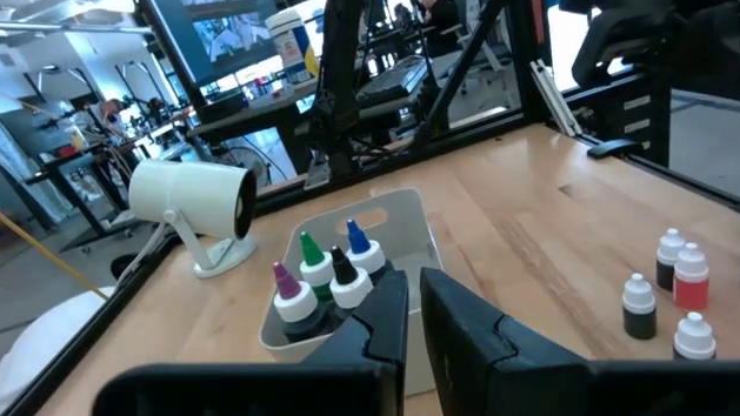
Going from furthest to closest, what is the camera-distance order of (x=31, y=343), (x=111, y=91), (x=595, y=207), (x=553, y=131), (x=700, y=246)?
(x=111, y=91) > (x=31, y=343) > (x=553, y=131) > (x=595, y=207) > (x=700, y=246)

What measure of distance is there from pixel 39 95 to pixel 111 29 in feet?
3.25

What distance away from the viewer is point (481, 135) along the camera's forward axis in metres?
0.69

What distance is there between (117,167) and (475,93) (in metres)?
3.45

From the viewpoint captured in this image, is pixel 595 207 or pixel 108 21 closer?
pixel 595 207

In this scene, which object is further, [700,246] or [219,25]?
[219,25]

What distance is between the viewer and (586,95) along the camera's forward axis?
669 millimetres

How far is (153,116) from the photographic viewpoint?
408.3 centimetres

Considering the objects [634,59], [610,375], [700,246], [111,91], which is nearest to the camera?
[610,375]

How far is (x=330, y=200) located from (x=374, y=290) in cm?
59.5

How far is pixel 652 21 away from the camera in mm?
254

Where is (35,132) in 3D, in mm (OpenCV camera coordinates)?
(-3096, -703, 3534)

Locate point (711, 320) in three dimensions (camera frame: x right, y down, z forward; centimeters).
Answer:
(22.9, 7.6, 25.0)

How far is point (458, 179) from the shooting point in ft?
1.92

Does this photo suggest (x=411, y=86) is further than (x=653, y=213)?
Yes

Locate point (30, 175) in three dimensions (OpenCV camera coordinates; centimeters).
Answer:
(-334.4, -31.8, 374.7)

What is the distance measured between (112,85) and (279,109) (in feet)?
13.20

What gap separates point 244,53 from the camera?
4.330 feet

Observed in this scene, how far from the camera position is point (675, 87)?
28.1 cm

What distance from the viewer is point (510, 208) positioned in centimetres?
45.9

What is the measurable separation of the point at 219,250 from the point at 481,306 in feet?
1.90

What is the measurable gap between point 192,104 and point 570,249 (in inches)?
46.25

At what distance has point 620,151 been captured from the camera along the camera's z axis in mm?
486
